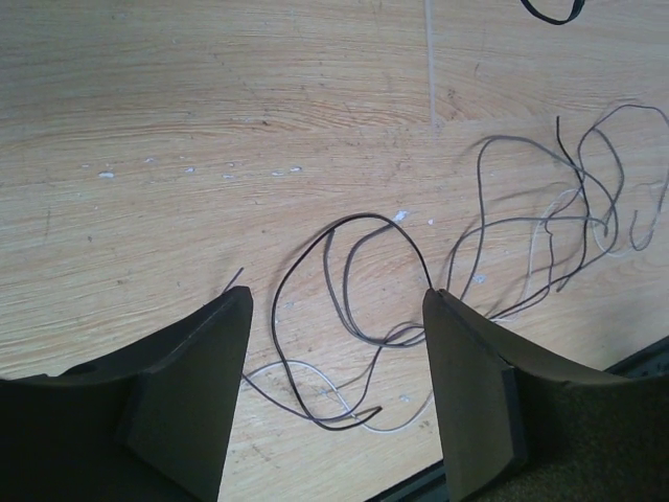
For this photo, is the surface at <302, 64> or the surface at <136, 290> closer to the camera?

Going with the surface at <136, 290>.

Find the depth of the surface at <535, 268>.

Maybe 45.5 centimetres.

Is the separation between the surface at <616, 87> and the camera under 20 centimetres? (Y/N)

N

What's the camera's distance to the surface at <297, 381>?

33.4 centimetres.

